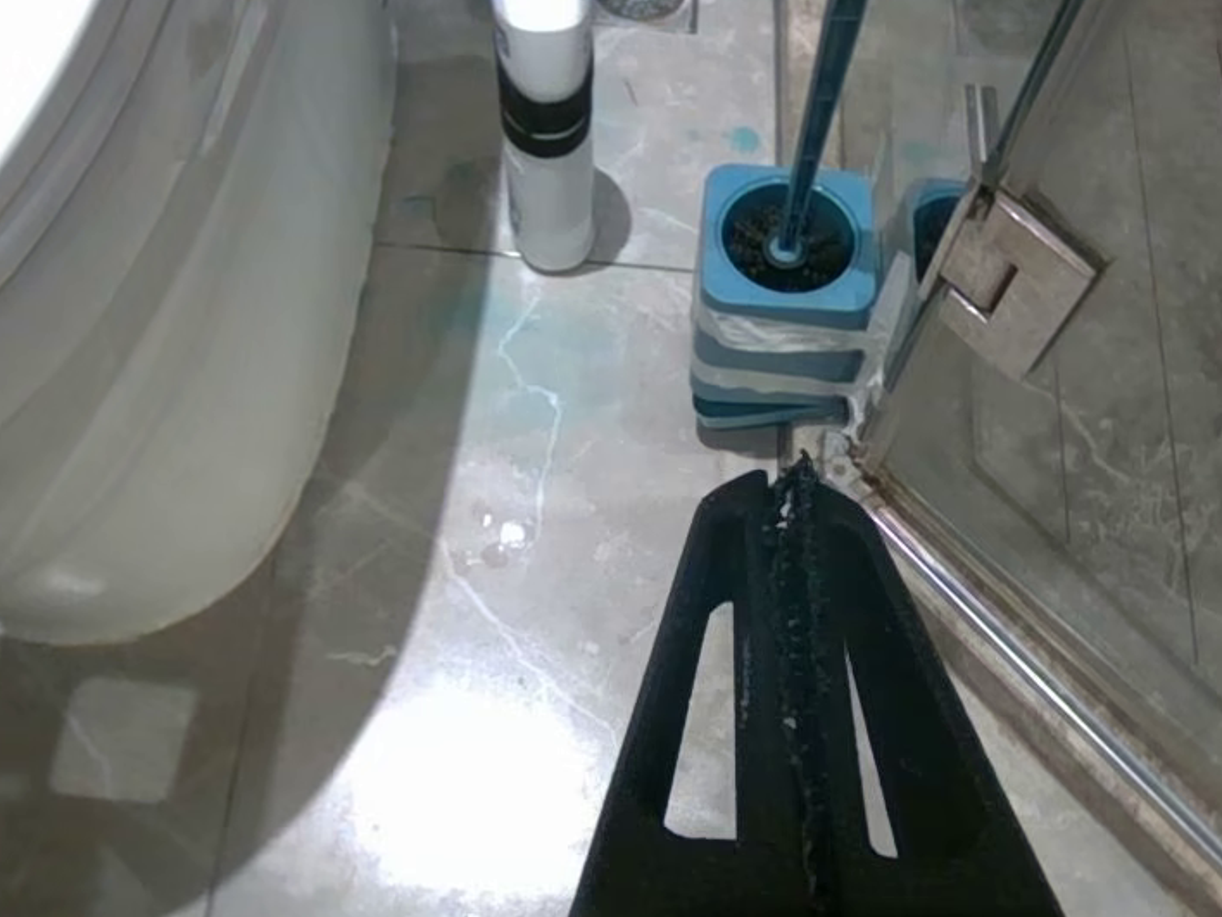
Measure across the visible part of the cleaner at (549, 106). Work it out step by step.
Real size ≈ 5.4 cm
Endpoints: (501, 109), (591, 105)
Size in the image = sqrt((591 - 501)^2 + (109 - 105)^2) = 90 px
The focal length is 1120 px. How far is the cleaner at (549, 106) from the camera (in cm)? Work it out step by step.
Distance from the camera = focal length * real size / size in the image = 1120 * 5.4 / 90 = 67.2 cm
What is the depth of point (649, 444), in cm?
77.3
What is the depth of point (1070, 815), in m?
0.69
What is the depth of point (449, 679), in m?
0.71
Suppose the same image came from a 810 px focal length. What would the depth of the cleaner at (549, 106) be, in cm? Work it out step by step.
Distance from the camera = focal length * real size / size in the image = 810 * 5.4 / 90 = 48.6 cm
